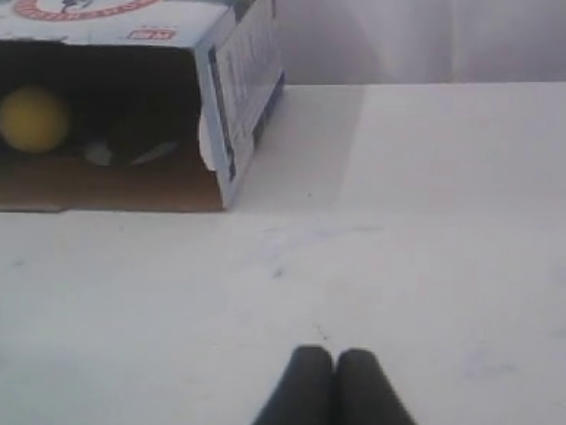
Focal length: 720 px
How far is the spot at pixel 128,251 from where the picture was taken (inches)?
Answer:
20.6 inches
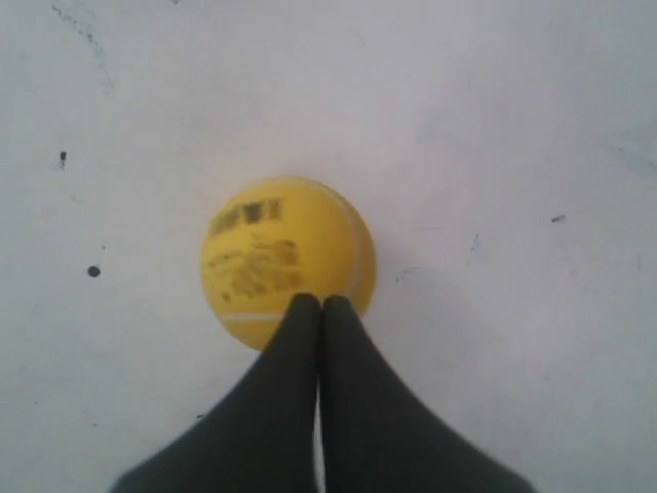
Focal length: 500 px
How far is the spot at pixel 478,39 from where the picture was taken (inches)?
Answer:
8.2 inches
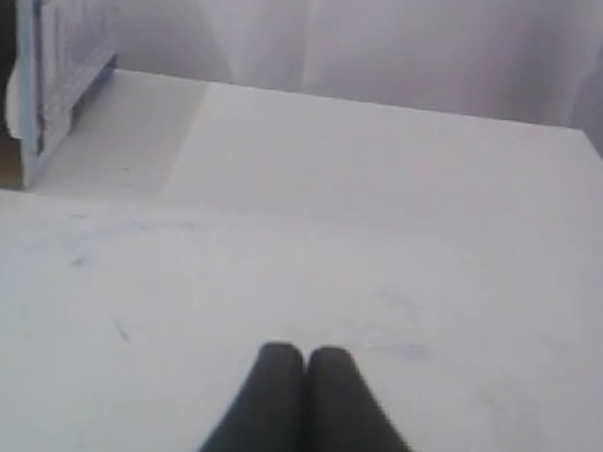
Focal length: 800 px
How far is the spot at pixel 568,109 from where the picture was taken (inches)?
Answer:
32.2 inches
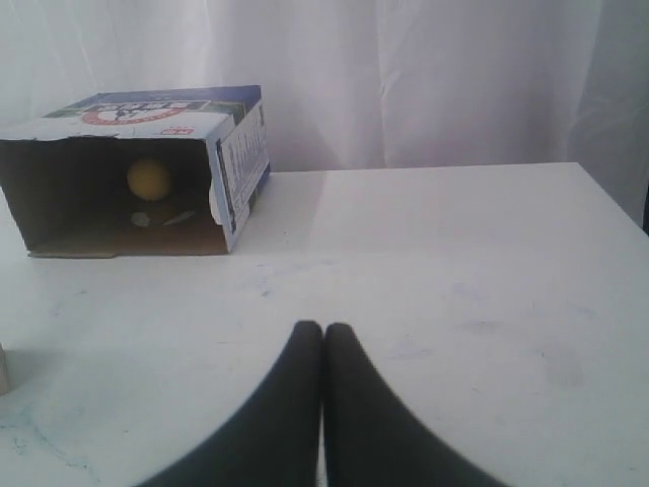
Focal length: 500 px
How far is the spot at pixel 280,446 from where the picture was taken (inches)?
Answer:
2.7 inches
